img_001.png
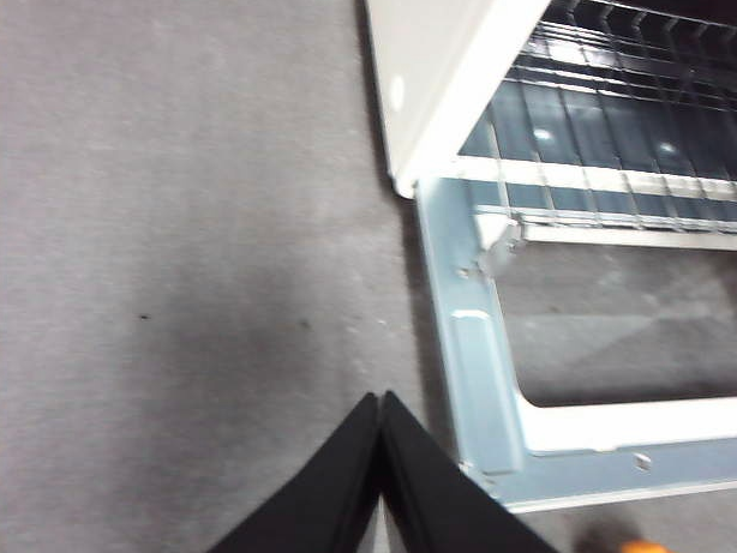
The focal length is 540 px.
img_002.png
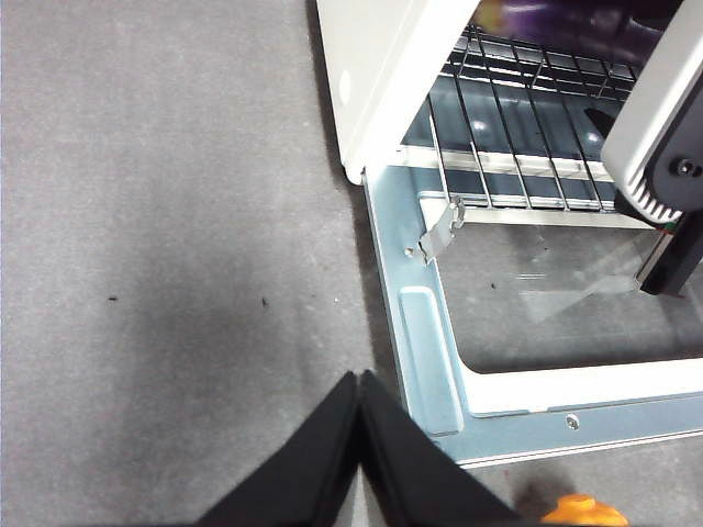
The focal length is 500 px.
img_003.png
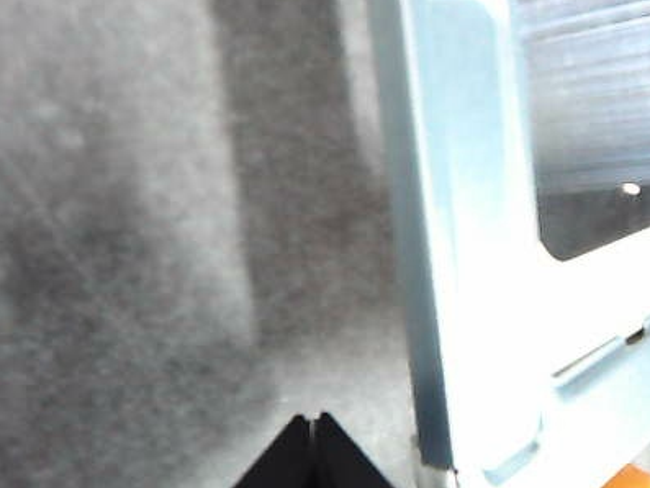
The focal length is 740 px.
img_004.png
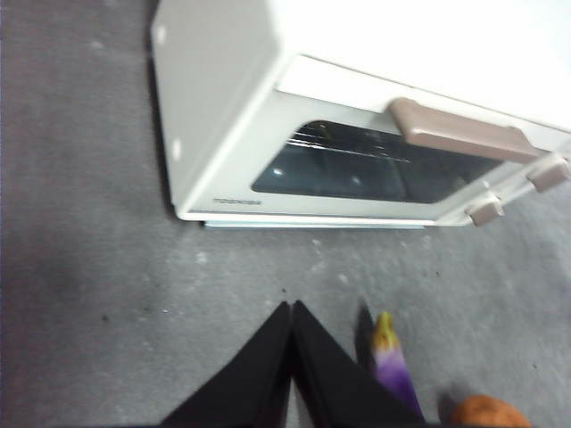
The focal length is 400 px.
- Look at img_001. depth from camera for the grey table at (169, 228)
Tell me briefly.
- The depth is 27.9 cm.
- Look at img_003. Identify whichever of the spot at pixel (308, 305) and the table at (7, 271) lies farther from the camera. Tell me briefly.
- The spot at pixel (308, 305) lies farther out.
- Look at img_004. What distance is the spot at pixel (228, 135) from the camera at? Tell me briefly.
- Somewhere near 23.6 cm.
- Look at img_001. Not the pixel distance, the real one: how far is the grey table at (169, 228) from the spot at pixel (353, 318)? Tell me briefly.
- Close to 10.3 cm.
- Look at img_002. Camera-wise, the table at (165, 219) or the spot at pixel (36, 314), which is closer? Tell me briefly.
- The spot at pixel (36, 314) is closer.
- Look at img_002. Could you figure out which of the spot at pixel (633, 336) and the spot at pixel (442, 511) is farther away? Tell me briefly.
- the spot at pixel (633, 336)
